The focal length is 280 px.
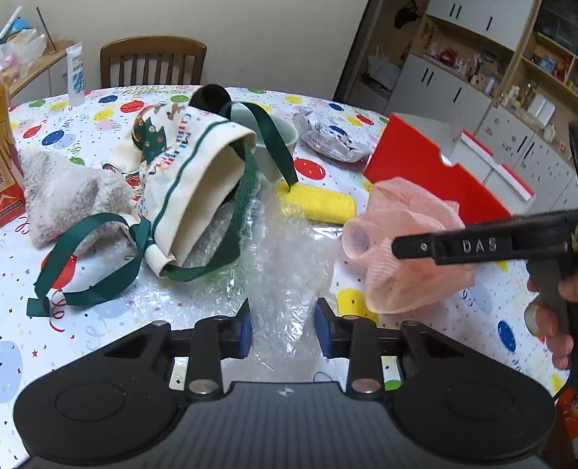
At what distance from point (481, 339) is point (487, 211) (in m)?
0.141

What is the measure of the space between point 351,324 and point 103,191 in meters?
0.199

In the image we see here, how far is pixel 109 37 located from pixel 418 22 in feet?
9.412

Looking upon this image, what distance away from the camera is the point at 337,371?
18.2 centimetres

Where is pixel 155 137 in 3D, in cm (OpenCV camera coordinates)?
(-12.2, -9.1, 22.5)

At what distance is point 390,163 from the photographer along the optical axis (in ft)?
1.147

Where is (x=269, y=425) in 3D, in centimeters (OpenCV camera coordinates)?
(-0.4, 3.8, 4.6)

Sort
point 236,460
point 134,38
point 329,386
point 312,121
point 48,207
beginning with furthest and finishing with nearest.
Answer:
point 134,38 > point 312,121 > point 48,207 > point 329,386 > point 236,460

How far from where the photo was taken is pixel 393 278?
0.202 m

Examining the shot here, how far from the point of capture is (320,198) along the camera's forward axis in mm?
274

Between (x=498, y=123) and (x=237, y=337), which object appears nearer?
(x=237, y=337)

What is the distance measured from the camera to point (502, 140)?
56.90 inches

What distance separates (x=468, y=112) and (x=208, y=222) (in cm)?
223.9

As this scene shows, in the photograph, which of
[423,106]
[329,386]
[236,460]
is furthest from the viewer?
[423,106]

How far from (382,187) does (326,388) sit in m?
0.202

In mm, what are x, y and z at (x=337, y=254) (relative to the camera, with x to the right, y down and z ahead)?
(46, 19, 264)

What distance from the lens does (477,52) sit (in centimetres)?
163.5

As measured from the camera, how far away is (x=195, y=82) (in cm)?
94.3

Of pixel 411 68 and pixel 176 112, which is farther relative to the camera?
pixel 411 68

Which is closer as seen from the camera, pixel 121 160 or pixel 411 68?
pixel 121 160

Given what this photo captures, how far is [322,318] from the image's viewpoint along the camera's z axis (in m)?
0.116

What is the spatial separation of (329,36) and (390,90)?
1.686m

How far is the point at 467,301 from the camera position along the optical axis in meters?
0.272
